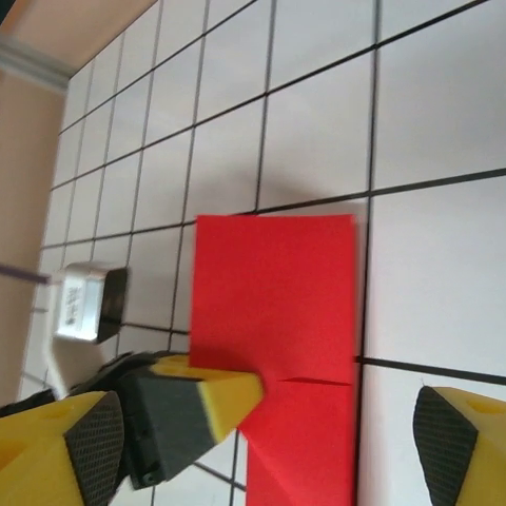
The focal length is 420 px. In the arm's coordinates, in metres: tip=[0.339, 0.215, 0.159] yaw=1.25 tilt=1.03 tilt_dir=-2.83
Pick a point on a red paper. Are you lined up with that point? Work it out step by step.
Red paper: pixel (274, 303)
Where the gripper would land, going straight down: (490, 393)
Gap right in the image ≈ -0.096 m
Gap up in the image ≈ 0.051 m
Image right, in the arm's axes = (cos(yaw), sin(yaw)) = (cos(1.25), sin(1.25)) = (0.315, 0.949)
Image up, in the arm's axes = (-sin(yaw), cos(yaw)) = (-0.949, 0.315)
Move = gap right * image right + gap up * image up = -0.096 * (0.315, 0.949) + 0.051 * (-0.949, 0.315) = (-0.079, -0.075) m
Goal = tip + move = (0.339, 0.215) + (-0.079, -0.075) = (0.260, 0.140) m
Distance to move = sqrt((-0.079)^2 + (-0.075)^2) = 0.109 m
Lined up (within 0.02 m)? 0.109 >= 0.02, so no
